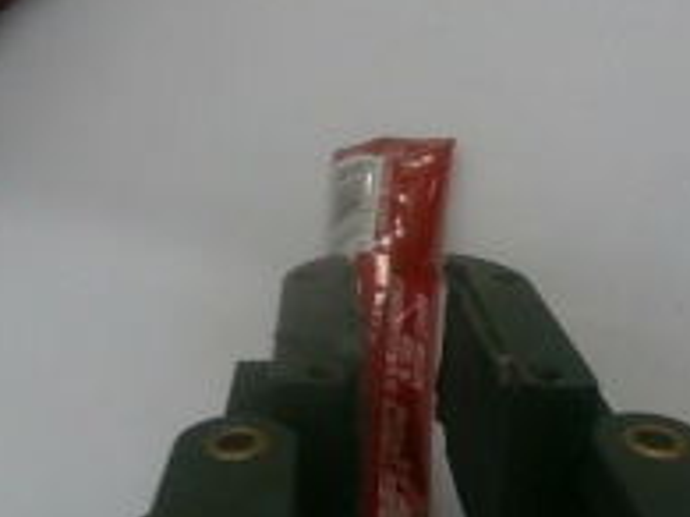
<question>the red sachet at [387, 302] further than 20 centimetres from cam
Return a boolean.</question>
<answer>False</answer>
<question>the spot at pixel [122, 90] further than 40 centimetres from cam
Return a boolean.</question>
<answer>False</answer>
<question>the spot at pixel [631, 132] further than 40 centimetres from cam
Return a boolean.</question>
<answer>False</answer>
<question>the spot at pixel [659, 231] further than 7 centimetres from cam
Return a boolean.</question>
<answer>True</answer>
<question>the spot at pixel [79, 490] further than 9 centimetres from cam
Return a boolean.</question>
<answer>True</answer>
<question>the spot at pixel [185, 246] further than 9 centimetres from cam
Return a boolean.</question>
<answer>True</answer>
